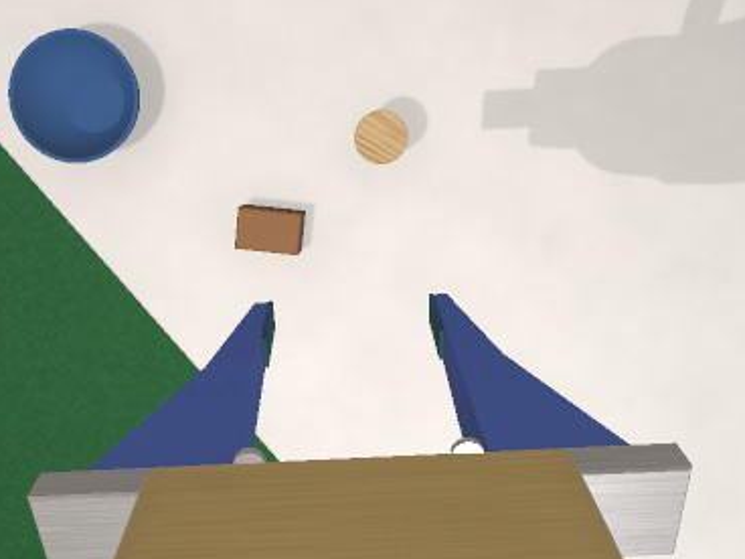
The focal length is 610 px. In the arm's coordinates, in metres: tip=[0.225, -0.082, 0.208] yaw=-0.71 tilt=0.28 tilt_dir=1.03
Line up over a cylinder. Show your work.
Cylinder: pixel (381, 136)
Spot straight below the gripper: (365, 209)
Error right in the picture: about 0.013 m
Error up in the picture: about 0.051 m
Picture right, in the arm's axes = (cos(yaw), sin(yaw)) = (cos(-0.71), sin(-0.71)) = (0.758, -0.652)
Picture up, in the arm's axes = (-sin(yaw), cos(yaw)) = (0.652, 0.758)
Move = error right * picture right + error up * picture up = 0.013 * (0.758, -0.652) + 0.051 * (0.652, 0.758) = (0.043, 0.030) m
Target = tip + move = (0.225, -0.082) + (0.043, 0.030) = (0.268, -0.052) m
Distance to move = sqrt(0.043^2 + 0.030^2) = 0.052 m
Lined up already (within 0.02 m)? 0.052 >= 0.02, so no
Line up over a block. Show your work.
Block: pixel (270, 229)
Spot straight below the gripper: (365, 209)
Error right in the picture: about -0.067 m
Error up in the picture: about -0.009 m
Picture right, in the arm's axes = (cos(yaw), sin(yaw)) = (cos(-0.71), sin(-0.71)) = (0.758, -0.652)
Picture up, in the arm's axes = (-sin(yaw), cos(yaw)) = (0.652, 0.758)
Move = error right * picture right + error up * picture up = -0.067 * (0.758, -0.652) + (-0.009) * (0.652, 0.758) = (-0.057, 0.037) m
Target = tip + move = (0.225, -0.082) + (-0.057, 0.037) = (0.168, -0.045) m
Distance to move = sqrt((-0.057)^2 + 0.037^2) = 0.068 m
Lined up already (within 0.02 m)? 0.068 >= 0.02, so no
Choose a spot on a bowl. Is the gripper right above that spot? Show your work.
Bowl: pixel (73, 96)
Spot straight below the gripper: (365, 209)
Error right in the picture: about -0.209 m
Error up in the picture: about 0.092 m
Picture right, in the arm's axes = (cos(yaw), sin(yaw)) = (cos(-0.71), sin(-0.71)) = (0.758, -0.652)
Picture up, in the arm's axes = (-sin(yaw), cos(yaw)) = (0.652, 0.758)
Move = error right * picture right + error up * picture up = -0.209 * (0.758, -0.652) + 0.092 * (0.652, 0.758) = (-0.098, 0.206) m
Target = tip + move = (0.225, -0.082) + (-0.098, 0.206) = (0.127, 0.124) m
Distance to move = sqrt((-0.098)^2 + 0.206^2) = 0.228 m
Lined up (within 0.02 m)? 0.228 >= 0.02, so no
